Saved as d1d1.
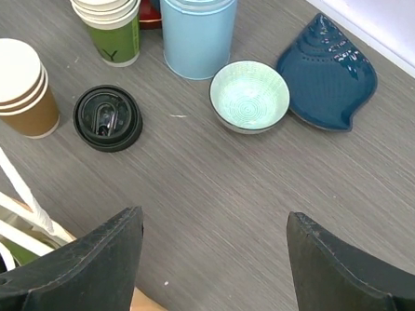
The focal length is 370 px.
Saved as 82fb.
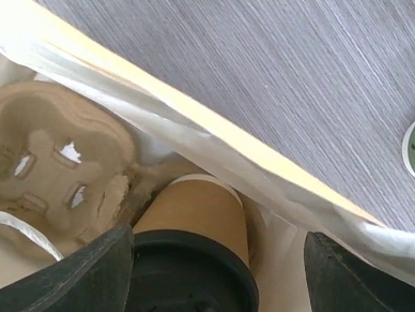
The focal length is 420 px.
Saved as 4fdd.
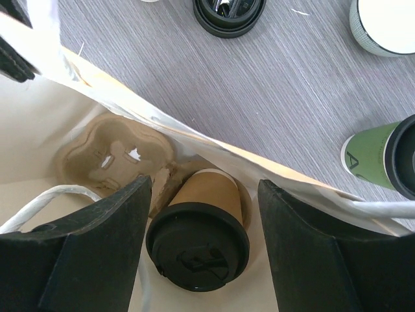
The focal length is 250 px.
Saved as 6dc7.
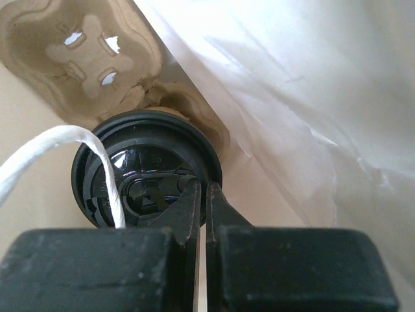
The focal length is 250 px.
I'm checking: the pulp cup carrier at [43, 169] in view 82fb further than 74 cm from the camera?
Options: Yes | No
No
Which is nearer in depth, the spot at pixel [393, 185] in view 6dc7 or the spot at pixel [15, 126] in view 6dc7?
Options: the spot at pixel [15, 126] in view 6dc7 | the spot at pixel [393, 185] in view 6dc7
the spot at pixel [15, 126] in view 6dc7
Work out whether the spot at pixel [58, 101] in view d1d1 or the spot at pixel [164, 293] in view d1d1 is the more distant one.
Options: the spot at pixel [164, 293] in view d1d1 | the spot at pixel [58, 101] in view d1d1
the spot at pixel [58, 101] in view d1d1
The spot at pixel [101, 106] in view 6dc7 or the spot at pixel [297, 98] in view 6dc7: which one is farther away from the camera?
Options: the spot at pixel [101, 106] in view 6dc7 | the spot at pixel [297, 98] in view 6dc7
the spot at pixel [297, 98] in view 6dc7
